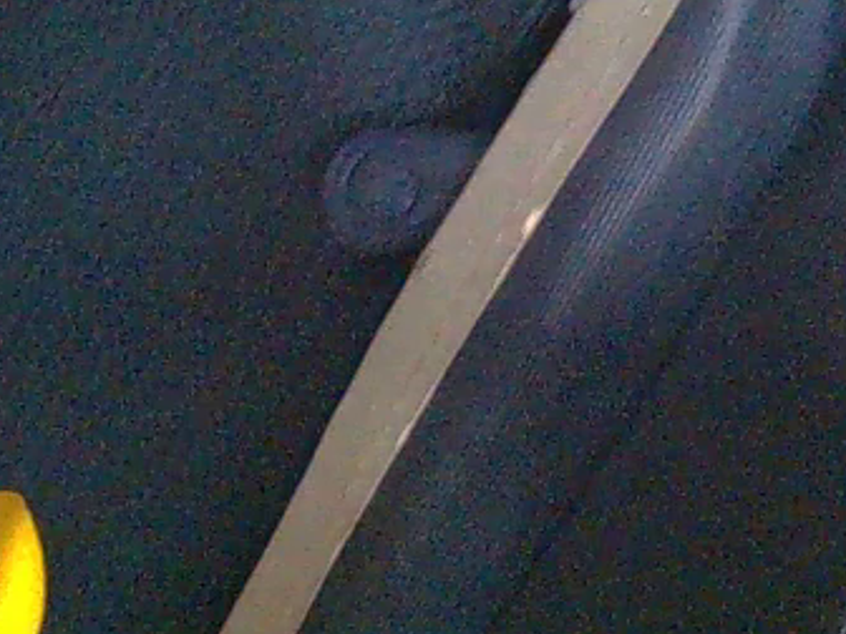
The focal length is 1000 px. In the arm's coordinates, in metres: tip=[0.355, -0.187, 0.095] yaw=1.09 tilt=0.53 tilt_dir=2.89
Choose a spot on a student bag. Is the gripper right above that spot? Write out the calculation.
Student bag: at (117, 79)
Where the gripper would land: (492, 507)
Offset right in the image ≈ -0.047 m
Offset up in the image ≈ 0.049 m
Image right, in the arm's axes = (cos(yaw), sin(yaw)) = (cos(1.09), sin(1.09)) = (0.462, 0.887)
Image up, in the arm's axes = (-sin(yaw), cos(yaw)) = (-0.887, 0.462)
Move = offset right × image right + offset up × image up = -0.047 × (0.462, 0.887) + 0.049 × (-0.887, 0.462) = (-0.065, -0.019) m
Goal = tip + move = (0.355, -0.187) + (-0.065, -0.019) = (0.290, -0.206) m
Length of the move = √((-0.065)² + (-0.019)²) = 0.068 m
Lined up (within 0.02 m)? 0.068 ≥ 0.02, so no
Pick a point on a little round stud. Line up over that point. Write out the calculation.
Little round stud: at (378, 187)
Where the gripper would land: (492, 507)
Offset right in the image ≈ -0.014 m
Offset up in the image ≈ 0.035 m
Image right, in the arm's axes = (cos(yaw), sin(yaw)) = (cos(1.09), sin(1.09)) = (0.462, 0.887)
Image up, in the arm's axes = (-sin(yaw), cos(yaw)) = (-0.887, 0.462)
Move = offset right × image right + offset up × image up = -0.014 × (0.462, 0.887) + 0.035 × (-0.887, 0.462) = (-0.038, 0.004) m
Goal = tip + move = (0.355, -0.187) + (-0.038, 0.004) = (0.317, -0.183) m
Length of the move = √((-0.038)² + 0.004²) = 0.038 m
Already lined up (within 0.02 m)? 0.038 ≥ 0.02, so no
